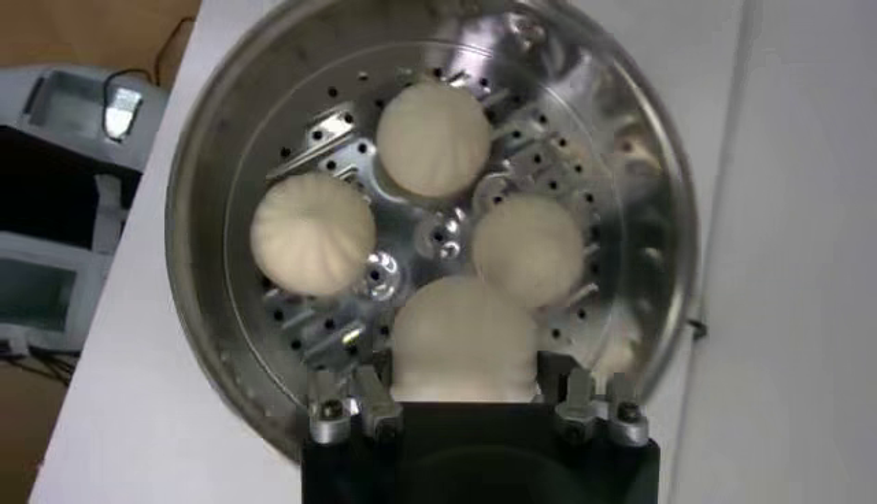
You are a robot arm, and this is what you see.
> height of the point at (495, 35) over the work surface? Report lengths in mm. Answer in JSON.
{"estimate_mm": 151}
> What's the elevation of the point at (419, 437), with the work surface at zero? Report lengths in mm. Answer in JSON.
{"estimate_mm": 307}
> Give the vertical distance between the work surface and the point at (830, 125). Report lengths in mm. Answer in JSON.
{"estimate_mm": 0}
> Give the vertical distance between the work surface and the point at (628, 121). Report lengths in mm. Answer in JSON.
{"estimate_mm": 167}
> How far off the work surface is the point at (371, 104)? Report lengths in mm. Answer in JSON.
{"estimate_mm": 128}
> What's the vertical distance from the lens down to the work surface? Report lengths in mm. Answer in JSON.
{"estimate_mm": 438}
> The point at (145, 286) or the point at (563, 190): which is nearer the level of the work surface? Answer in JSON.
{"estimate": "point at (145, 286)"}
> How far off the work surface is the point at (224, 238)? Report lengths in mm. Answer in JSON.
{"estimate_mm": 148}
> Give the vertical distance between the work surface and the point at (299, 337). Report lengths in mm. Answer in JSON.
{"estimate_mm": 132}
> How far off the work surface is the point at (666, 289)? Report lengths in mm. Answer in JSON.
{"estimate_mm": 175}
